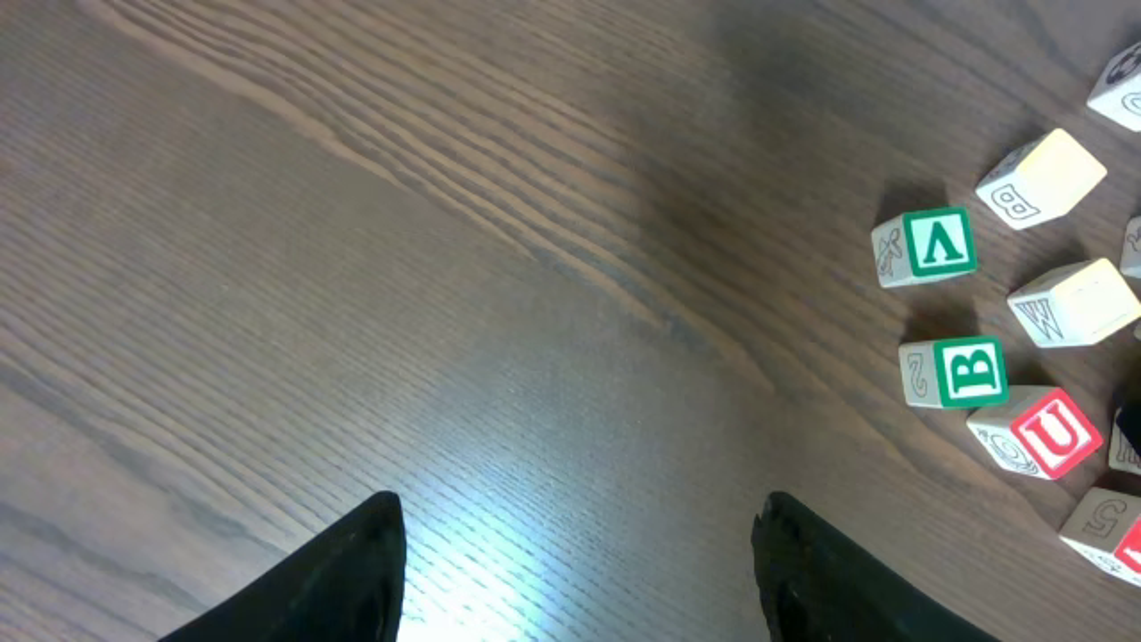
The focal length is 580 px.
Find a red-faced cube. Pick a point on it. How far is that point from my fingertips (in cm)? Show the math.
Where the fingertips would meet: at (569, 527), depth ≈ 9.5 cm
Red-faced cube: at (1036, 434), depth ≈ 25.0 cm
Forward = object depth - fingertip depth = 25.0 - 9.5 = 15.5 cm
Right of the fingertips ≈ 20.3 cm
Down from the fingertips ≈ 1.5 cm
Straight-line distance = √(forward² + right² + down²) = √(15.5² + 20.3² + 1.5²) = 25.6 cm
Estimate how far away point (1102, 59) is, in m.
0.295
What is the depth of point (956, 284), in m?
0.287
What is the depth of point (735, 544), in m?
0.280
